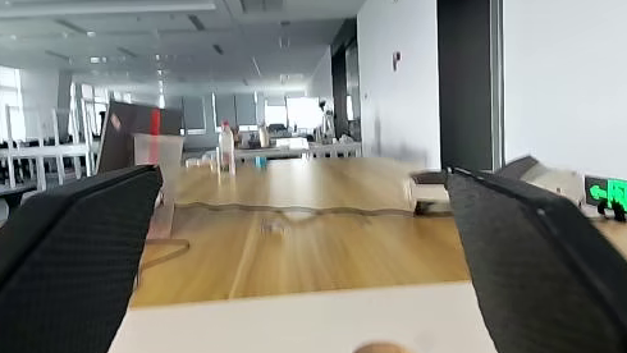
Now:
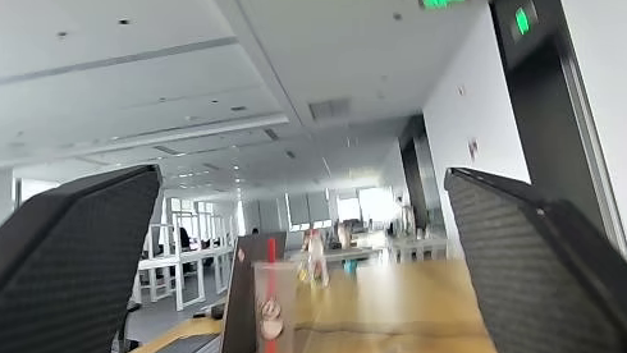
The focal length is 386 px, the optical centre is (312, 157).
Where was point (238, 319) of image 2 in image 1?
hidden
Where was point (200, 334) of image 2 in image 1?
hidden
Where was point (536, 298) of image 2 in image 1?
on the gripper
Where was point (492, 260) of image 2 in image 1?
on the gripper
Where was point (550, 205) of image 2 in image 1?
on the gripper
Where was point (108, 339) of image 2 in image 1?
on the gripper
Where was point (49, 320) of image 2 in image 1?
on the gripper
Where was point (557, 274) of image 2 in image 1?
on the gripper
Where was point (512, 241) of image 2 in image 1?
on the gripper
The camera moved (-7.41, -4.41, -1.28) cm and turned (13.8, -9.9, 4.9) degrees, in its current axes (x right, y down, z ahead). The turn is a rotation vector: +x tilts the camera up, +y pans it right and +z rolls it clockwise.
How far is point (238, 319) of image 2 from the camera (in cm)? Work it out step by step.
In image 1: hidden, so can't triangulate
Depth by eye ≈ 62.2 cm
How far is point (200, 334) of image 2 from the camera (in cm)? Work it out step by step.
In image 1: hidden, so can't triangulate
Depth by eye ≈ 87.3 cm
